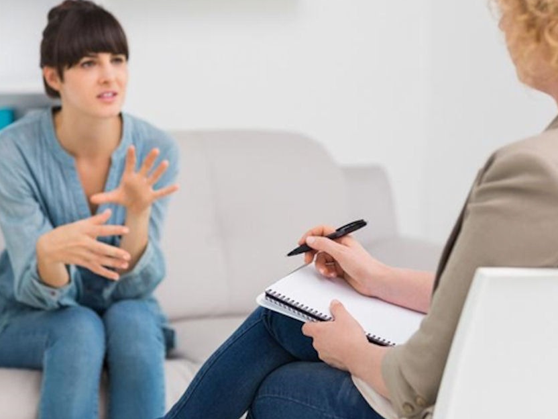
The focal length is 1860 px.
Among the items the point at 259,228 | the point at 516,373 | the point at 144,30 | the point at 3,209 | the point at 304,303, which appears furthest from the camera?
the point at 144,30

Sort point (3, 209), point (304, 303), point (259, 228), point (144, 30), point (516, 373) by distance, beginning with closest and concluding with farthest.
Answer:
1. point (516, 373)
2. point (304, 303)
3. point (3, 209)
4. point (259, 228)
5. point (144, 30)

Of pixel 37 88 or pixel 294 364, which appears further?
pixel 37 88

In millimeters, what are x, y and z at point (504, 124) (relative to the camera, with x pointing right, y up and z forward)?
(683, 257, 5659)

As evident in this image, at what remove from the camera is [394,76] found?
6015 millimetres

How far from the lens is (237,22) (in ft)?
18.4

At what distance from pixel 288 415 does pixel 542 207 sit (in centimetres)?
70

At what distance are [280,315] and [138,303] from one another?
109 cm

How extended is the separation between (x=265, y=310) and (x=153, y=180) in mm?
871

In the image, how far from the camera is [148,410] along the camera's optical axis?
3466 mm

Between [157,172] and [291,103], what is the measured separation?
226 centimetres

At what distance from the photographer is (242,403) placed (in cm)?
275

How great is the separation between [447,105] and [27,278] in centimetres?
266

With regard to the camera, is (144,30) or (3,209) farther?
(144,30)

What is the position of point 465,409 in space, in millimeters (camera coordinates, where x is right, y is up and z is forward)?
(212, -227, 2116)

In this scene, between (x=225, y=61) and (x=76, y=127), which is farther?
(x=225, y=61)

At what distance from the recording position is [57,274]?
3.56 m

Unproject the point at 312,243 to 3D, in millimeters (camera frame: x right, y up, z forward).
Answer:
(50, -50, 2740)

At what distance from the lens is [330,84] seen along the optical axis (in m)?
5.89

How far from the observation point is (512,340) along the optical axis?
6.83 feet

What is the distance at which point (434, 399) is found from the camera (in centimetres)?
219

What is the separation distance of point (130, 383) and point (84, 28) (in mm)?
732

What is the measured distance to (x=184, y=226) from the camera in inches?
172
